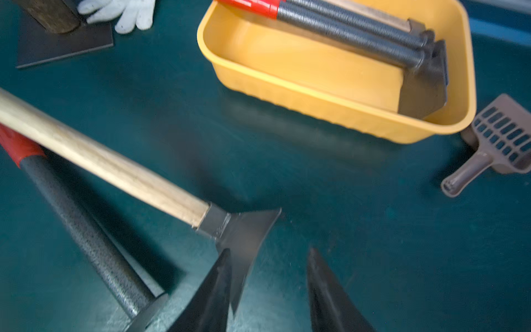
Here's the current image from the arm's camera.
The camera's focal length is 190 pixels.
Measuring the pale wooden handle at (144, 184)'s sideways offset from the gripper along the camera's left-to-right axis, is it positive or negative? negative
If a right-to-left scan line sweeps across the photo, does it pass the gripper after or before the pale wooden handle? before
